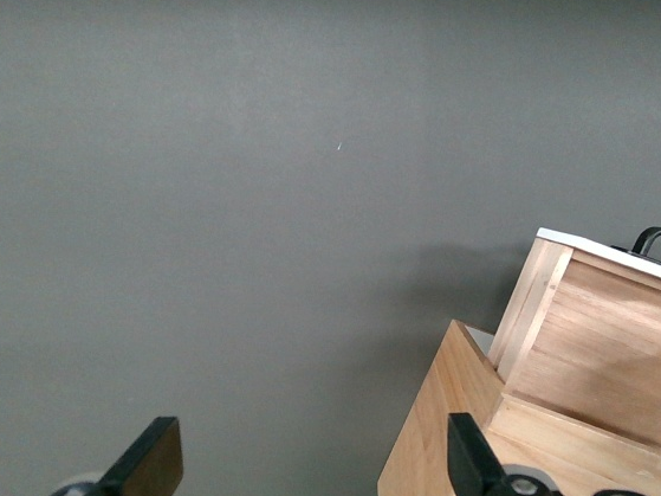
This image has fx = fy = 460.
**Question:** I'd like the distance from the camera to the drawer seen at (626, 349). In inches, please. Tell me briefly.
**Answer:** Depth: 18.0in.

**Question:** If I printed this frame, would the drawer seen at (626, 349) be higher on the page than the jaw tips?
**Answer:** Yes.

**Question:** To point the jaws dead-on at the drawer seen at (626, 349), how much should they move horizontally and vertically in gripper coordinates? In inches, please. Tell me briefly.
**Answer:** It's 11.5in to the right and 1.7in down.

